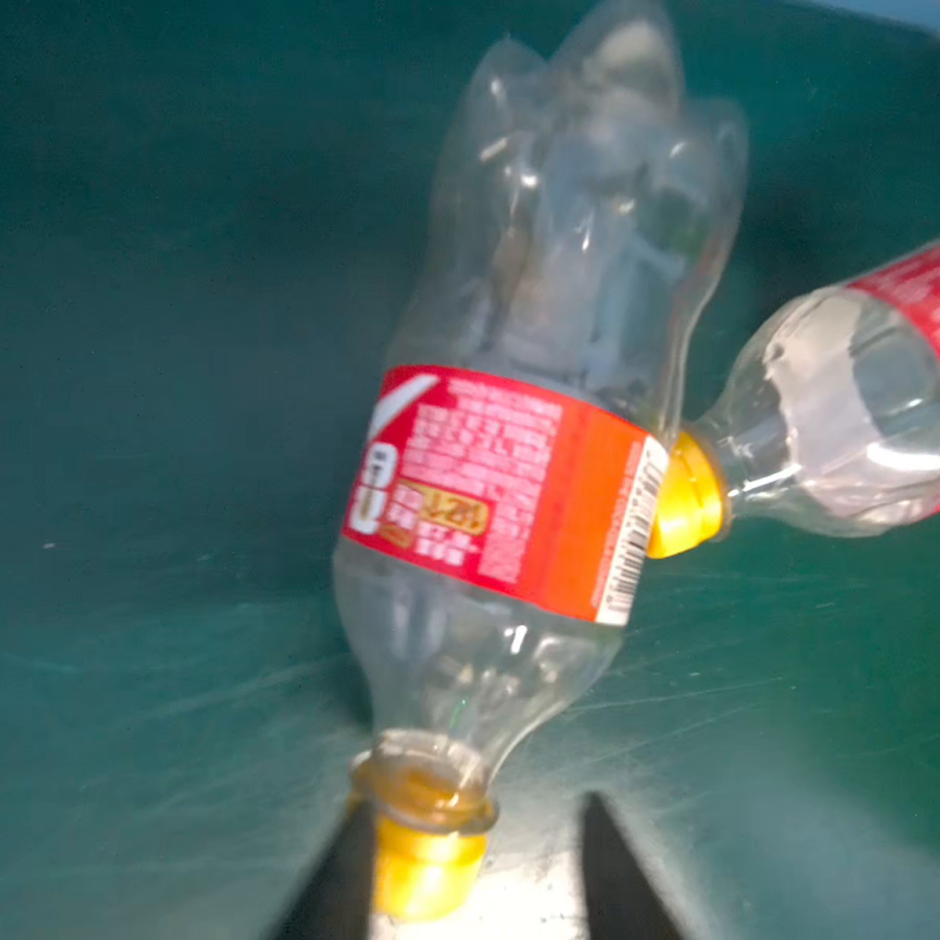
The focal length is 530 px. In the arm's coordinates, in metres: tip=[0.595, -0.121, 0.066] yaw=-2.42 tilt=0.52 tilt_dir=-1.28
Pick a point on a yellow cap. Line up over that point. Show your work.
Yellow cap: at (690, 504)
Where the gripper would land: (472, 801)
Gap right in the picture: about 0.060 m
Gap up in the picture: about 0.050 m
Picture right, in the arm's axes = (cos(yaw), sin(yaw)) = (cos(-2.42), sin(-2.42)) = (-0.751, -0.661)
Picture up, in the arm's axes = (-sin(yaw), cos(yaw)) = (0.661, -0.751)
Move = gap right * picture right + gap up * picture up = 0.060 * (-0.751, -0.661) + 0.050 * (0.661, -0.751) = (-0.012, -0.077) m
New position = tip + move = (0.595, -0.121) + (-0.012, -0.077) = (0.583, -0.198) m
Distance to move = sqrt((-0.012)^2 + (-0.077)^2) = 0.078 m
Lined up before moving (within 0.02 m)? 0.078 >= 0.02, so no
